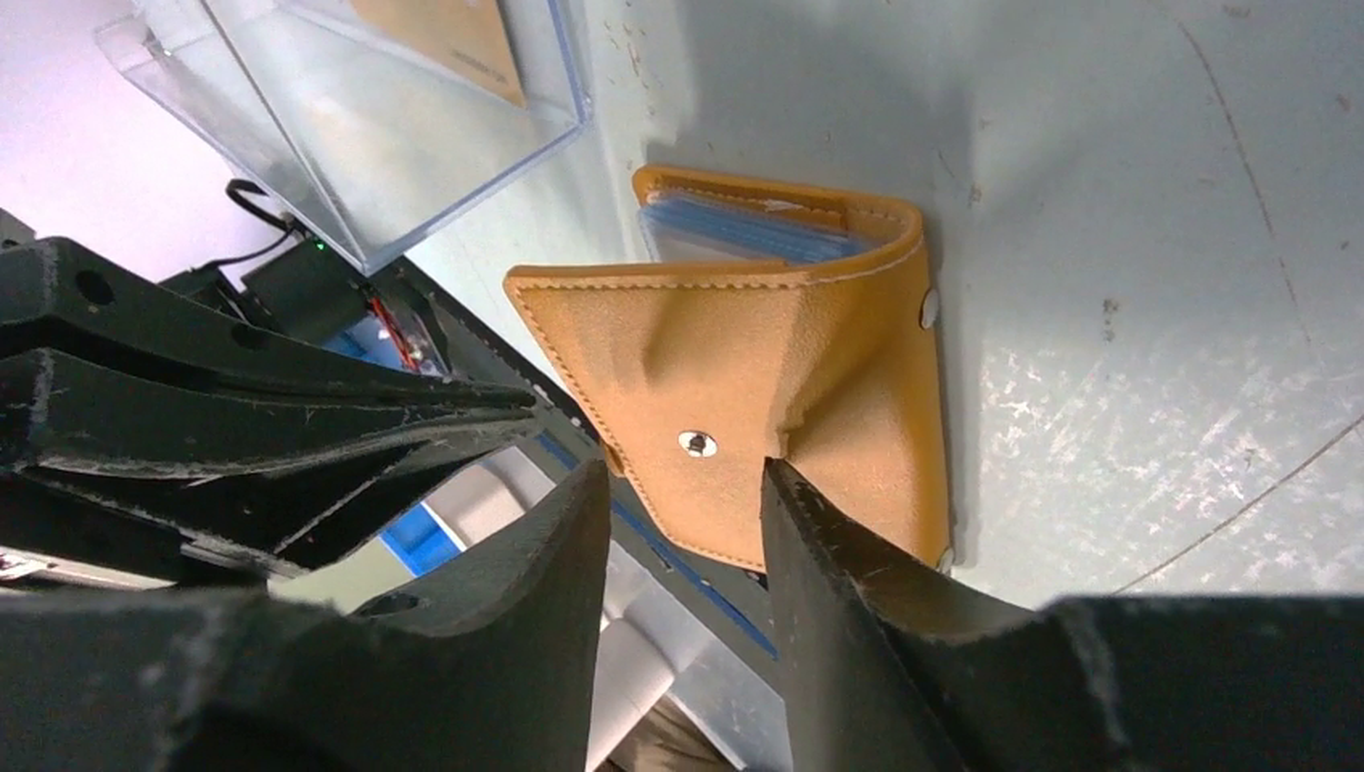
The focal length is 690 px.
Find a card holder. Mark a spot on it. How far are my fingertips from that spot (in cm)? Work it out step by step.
Where the fingertips would meet: at (685, 468), depth ≈ 14.9 cm
Card holder: at (740, 353), depth ≈ 12.8 cm
Forward = object depth - fingertip depth = 12.8 - 14.9 = -2.1 cm
Right of the fingertips ≈ 1.0 cm
Down from the fingertips ≈ -2.4 cm
Distance = √(forward² + right² + down²) = √((-2.1)² + 1.0² + (-2.4)²) = 3.3 cm
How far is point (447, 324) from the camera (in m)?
0.402
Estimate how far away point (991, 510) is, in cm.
14.8
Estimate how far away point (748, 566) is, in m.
0.191
